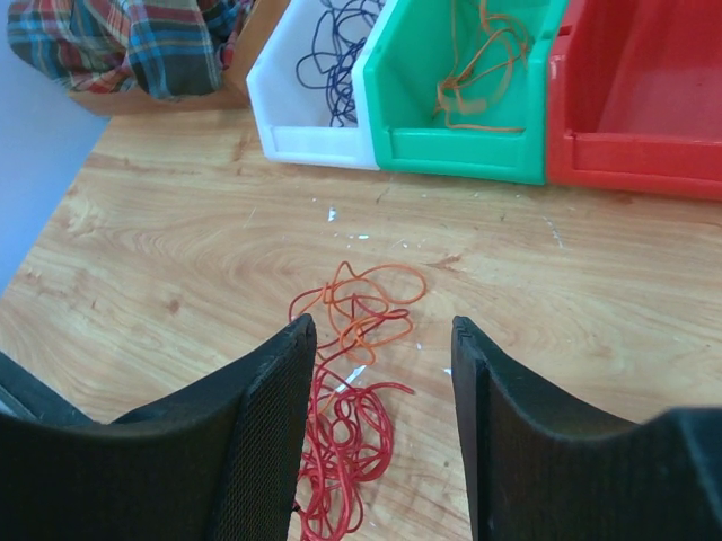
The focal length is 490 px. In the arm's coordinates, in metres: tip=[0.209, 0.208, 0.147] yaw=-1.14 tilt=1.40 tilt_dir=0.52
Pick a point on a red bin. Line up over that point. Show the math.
Red bin: pixel (702, 87)
Going straight down, the gripper lands at: (512, 420)
Offset right in the picture ≈ 0.136 m
Offset up in the picture ≈ 0.176 m
Picture right, in the arm's axes = (cos(yaw), sin(yaw)) = (cos(-1.14), sin(-1.14)) = (0.418, -0.909)
Picture up, in the arm's axes = (-sin(yaw), cos(yaw)) = (0.909, 0.418)
Move = offset right × picture right + offset up × picture up = 0.136 × (0.418, -0.909) + 0.176 × (0.909, 0.418) = (0.217, -0.050) m
Target = tip + move = (0.209, 0.208) + (0.217, -0.050) = (0.426, 0.158) m
Distance to move = √(0.217² + (-0.050)²) = 0.223 m
Lined up to begin with (within 0.02 m)? 0.223 ≥ 0.02, so no
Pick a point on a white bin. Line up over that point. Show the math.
White bin: pixel (300, 140)
Going straight down, the gripper lands at: (512, 420)
Offset right in the picture ≈ -0.132 m
Offset up in the picture ≈ 0.216 m
Picture right, in the arm's axes = (cos(yaw), sin(yaw)) = (cos(-1.14), sin(-1.14)) = (0.418, -0.909)
Picture up, in the arm's axes = (-sin(yaw), cos(yaw)) = (0.909, 0.418)
Move = offset right × picture right + offset up × picture up = -0.132 × (0.418, -0.909) + 0.216 × (0.909, 0.418) = (0.141, 0.210) m
Target = tip + move = (0.209, 0.208) + (0.141, 0.210) = (0.350, 0.418) m
Distance to move = √(0.141² + 0.210²) = 0.253 m
Lined up to begin with (within 0.02 m)? 0.253 ≥ 0.02, so no
